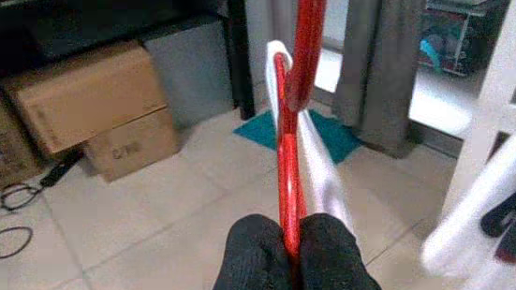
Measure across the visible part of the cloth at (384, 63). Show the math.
Actual size ≈ 22.8 cm
Edge pixels: (343, 57), (416, 68)
Size in pixels = √((416 - 343)² + (68 - 57)²) = 74 px
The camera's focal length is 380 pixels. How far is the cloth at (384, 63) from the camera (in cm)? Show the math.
Depth = focal length · actual size / size in pixels = 380 · 22.8 / 74 = 117.1 cm
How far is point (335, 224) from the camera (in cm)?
8.4
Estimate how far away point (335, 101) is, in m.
1.33
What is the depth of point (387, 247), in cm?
107.6
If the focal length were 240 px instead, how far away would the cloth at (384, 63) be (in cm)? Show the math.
Depth = focal length · actual size / size in pixels = 240 · 22.8 / 74 = 73.9 cm
